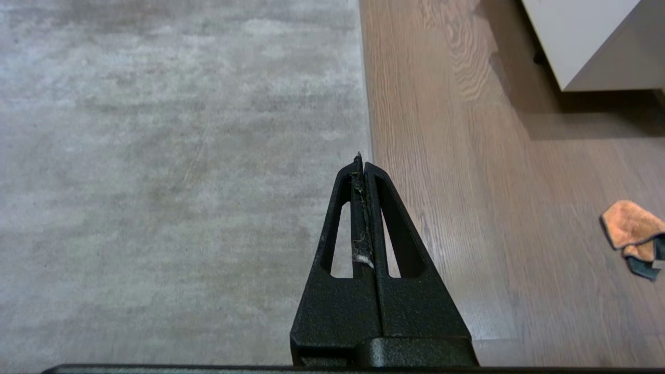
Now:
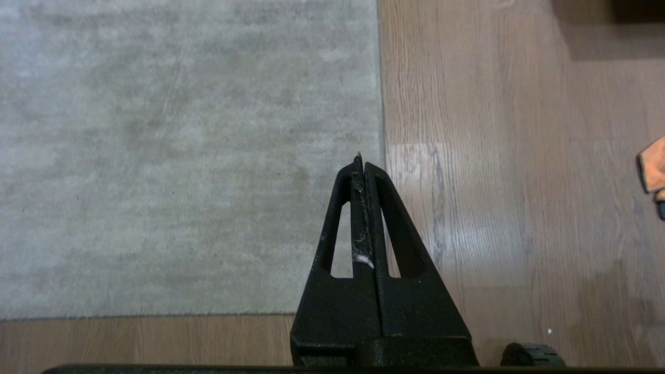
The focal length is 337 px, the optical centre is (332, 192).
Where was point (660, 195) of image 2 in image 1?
[626, 251]
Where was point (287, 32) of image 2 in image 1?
[294, 118]
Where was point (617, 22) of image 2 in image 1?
[563, 112]
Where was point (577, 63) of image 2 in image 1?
[536, 142]
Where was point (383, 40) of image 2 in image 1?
[373, 124]
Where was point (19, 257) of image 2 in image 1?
[32, 311]
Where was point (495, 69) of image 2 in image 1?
[468, 147]
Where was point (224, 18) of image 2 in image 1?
[242, 107]
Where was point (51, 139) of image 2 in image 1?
[83, 202]
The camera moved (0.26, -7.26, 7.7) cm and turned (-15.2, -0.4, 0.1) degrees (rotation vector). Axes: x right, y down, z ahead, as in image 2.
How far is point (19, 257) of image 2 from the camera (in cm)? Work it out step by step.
Same point in image 1: (32, 311)
Lens distortion: small
With the camera's turn undone = (32, 311) rotated by (15.2, 0.4, -0.1) degrees = (52, 217)
Shift in y = 217 - 257 = -40 px
Pixels from centre = 217 - 192 = 25 px
Depth = (focal length * move down - pixels from centre * move ahead) / shift = (337 * (-7.26) - 25 * 7.7) / (-40) = (-2446.62 - 192.5) / (-40) = -2639.12 / (-40) = 66.0 cm
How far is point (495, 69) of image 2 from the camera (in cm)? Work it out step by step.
Same point in image 1: (468, 147)
Lens distortion: small
With the camera's turn undone = (468, 147) rotated by (15.2, 0.4, -0.1) degrees = (481, 50)
Shift in y = 50 - 69 = -19 px
Pixels from centre = 50 - 192 = -142 px
Depth = (focal length * move down - pixels from centre * move ahead) / shift = (337 * (-7.26) - (-142) * 7.7) / (-19) = (-2446.62 - (-1093.4)) / (-19) = -1353.22 / (-19) = 71.2 cm
